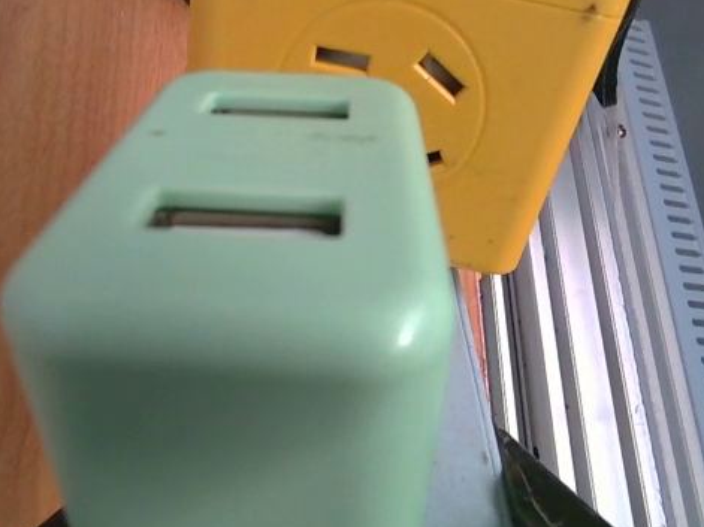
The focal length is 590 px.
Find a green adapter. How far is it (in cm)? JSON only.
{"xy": [229, 317], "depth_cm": 3.3}
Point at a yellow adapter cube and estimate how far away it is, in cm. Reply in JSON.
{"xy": [485, 5], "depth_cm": 7.7}
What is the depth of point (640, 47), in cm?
41.1
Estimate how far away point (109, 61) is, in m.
0.29
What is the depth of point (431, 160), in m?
0.09
